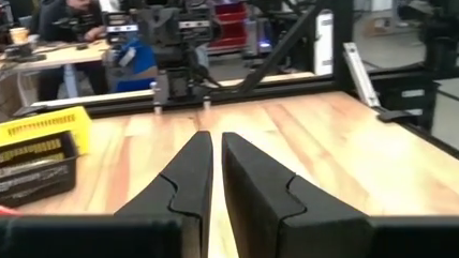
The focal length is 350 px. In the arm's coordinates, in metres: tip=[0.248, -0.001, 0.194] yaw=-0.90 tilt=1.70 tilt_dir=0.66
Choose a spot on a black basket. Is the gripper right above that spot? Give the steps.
Black basket: at (16, 186)
Spot straight below the gripper: below the image
Gap right in the image ≈ -0.243 m
Gap up in the image ≈ 0.302 m
Image right, in the arm's axes = (cos(yaw), sin(yaw)) = (cos(-0.90), sin(-0.90)) = (0.622, -0.783)
Image up, in the arm's axes = (-sin(yaw), cos(yaw)) = (0.783, 0.622)
Move = gap right * image right + gap up * image up = -0.243 * (0.622, -0.783) + 0.302 * (0.783, 0.622) = (0.085, 0.378) m
New position = tip + move = (0.248, -0.001) + (0.085, 0.378) = (0.333, 0.377) m
Distance to move = sqrt(0.085^2 + 0.378^2) = 0.387 m
Lined up (within 0.02 m)? 0.387 >= 0.02, so no
